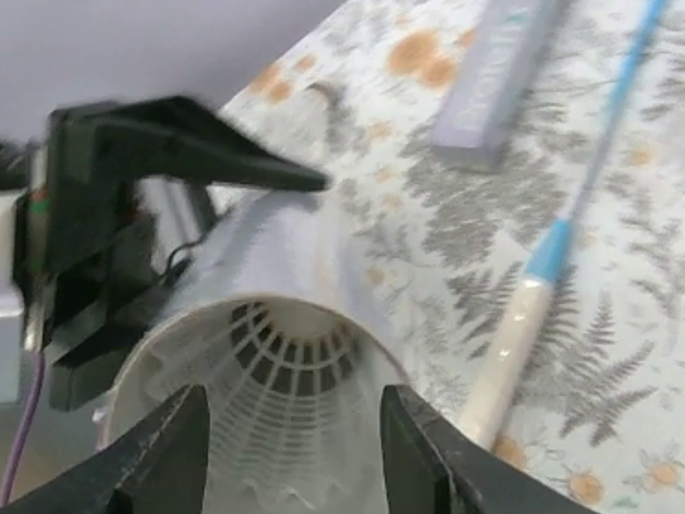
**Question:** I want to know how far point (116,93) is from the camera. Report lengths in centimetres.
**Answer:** That's 76.2 cm.

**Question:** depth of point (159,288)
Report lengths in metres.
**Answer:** 0.355 m.

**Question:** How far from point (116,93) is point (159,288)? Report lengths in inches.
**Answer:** Around 18.6 in, point to point.

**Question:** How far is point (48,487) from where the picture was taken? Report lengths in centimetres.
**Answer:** About 8.8 cm from the camera.

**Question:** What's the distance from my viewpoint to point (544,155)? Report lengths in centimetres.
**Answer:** The camera is 53.1 cm from point (544,155).

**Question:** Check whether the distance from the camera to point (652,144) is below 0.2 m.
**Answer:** no

